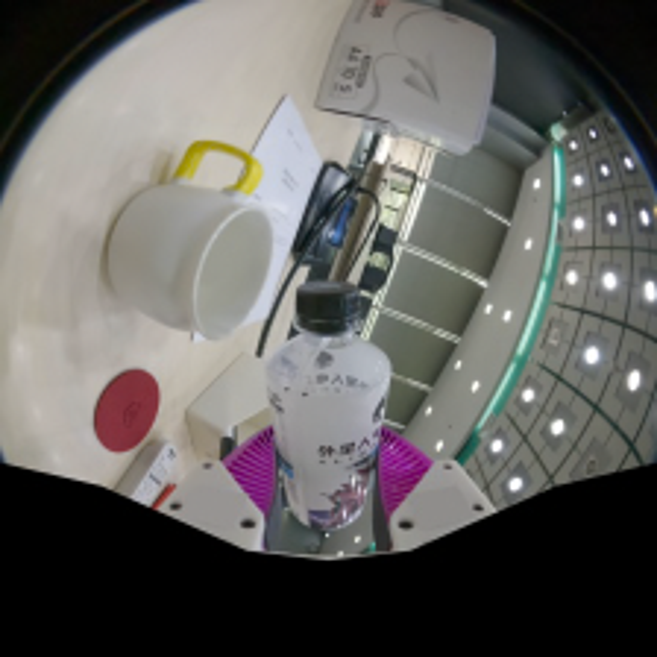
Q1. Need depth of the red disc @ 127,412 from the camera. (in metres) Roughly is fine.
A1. 0.16 m.

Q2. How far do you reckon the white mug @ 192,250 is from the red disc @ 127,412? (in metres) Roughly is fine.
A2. 0.17 m.

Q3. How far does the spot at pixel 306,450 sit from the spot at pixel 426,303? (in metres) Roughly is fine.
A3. 5.17 m.

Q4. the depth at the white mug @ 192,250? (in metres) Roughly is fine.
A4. 0.10 m.

